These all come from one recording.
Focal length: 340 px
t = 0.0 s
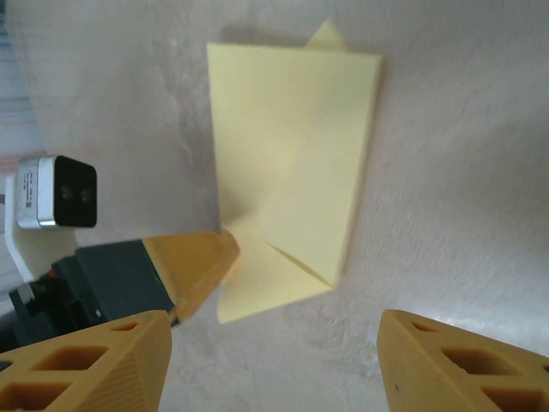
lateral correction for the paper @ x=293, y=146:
right: 0.8 centimetres
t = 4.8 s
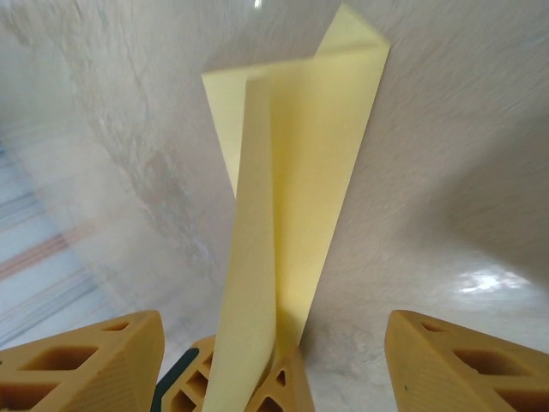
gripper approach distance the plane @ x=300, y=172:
4.3 centimetres
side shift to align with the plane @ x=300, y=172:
right: 0.9 centimetres
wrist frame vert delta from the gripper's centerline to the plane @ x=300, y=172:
up: 2.9 centimetres
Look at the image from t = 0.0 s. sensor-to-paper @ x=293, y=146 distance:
16.5 centimetres
